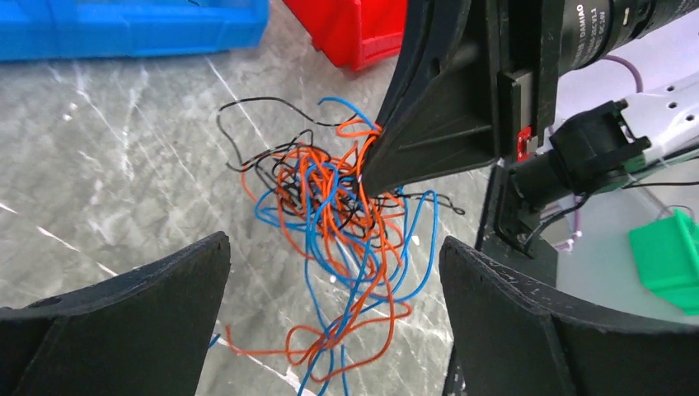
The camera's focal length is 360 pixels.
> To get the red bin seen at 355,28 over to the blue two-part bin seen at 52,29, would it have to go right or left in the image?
left
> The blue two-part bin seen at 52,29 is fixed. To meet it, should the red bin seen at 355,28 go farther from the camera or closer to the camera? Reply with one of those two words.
closer
